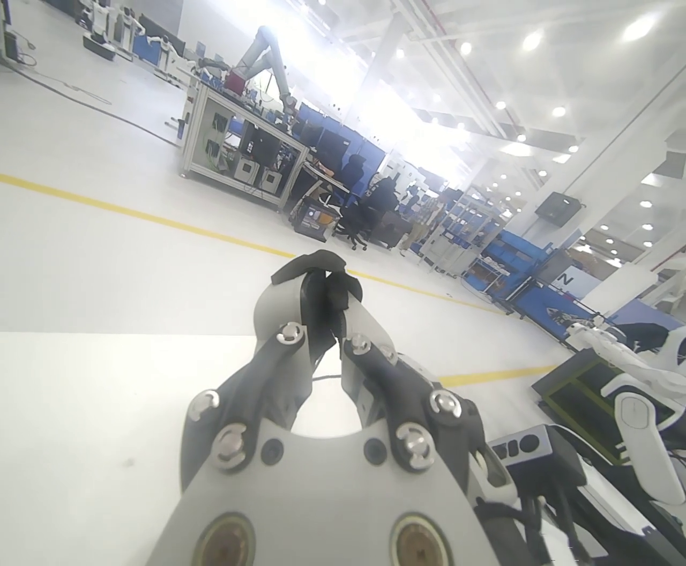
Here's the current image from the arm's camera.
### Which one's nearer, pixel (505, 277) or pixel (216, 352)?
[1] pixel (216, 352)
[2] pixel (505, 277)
1

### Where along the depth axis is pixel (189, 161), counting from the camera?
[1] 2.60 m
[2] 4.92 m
1

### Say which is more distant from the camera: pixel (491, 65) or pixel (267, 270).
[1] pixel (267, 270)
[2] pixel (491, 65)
2

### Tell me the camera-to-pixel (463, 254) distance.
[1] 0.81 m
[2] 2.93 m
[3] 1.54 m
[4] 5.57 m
4

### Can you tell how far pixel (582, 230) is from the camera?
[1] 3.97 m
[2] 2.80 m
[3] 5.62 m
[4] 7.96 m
3

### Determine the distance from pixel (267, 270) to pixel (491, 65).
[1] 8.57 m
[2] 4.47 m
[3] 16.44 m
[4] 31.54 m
1

